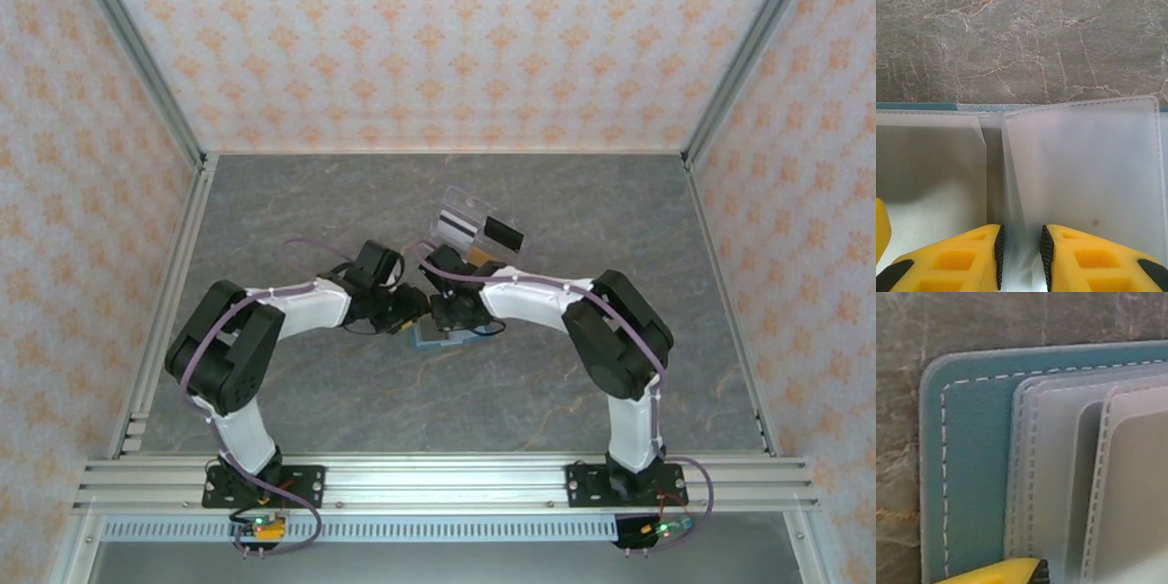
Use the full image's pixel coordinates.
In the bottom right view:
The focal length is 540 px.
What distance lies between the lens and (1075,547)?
96 millimetres

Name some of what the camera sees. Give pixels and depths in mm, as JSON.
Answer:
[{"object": "card holder", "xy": [965, 464], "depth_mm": 86}]

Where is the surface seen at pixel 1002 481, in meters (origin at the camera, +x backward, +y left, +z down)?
(-0.089, 0.003, 0.007)

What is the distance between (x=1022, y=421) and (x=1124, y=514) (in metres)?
0.03

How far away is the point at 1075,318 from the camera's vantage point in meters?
0.09

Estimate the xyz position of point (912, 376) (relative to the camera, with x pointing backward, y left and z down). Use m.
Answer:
(-0.080, 0.015, -0.009)

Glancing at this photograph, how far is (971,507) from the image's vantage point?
0.09 m

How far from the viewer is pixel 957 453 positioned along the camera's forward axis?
8.5cm

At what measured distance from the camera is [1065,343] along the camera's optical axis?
0.290 ft

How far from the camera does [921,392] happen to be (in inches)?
3.18

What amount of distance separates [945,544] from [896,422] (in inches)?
0.87

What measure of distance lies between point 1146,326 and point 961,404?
0.04 m

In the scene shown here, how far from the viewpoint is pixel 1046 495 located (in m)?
0.09

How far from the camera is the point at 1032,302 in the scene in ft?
0.27

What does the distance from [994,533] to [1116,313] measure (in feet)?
0.14
